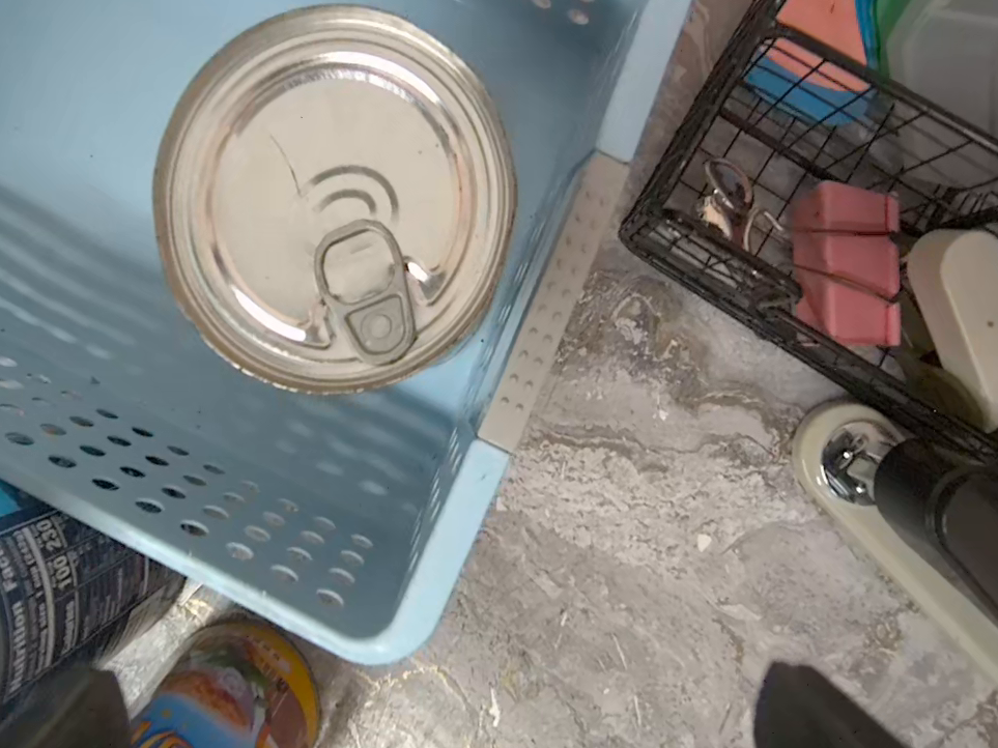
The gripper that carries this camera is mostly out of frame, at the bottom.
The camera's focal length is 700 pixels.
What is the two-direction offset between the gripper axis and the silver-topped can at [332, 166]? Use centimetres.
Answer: 3.0 cm to the left, 4.1 cm up
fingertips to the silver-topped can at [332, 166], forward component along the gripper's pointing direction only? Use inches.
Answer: 4.1 in
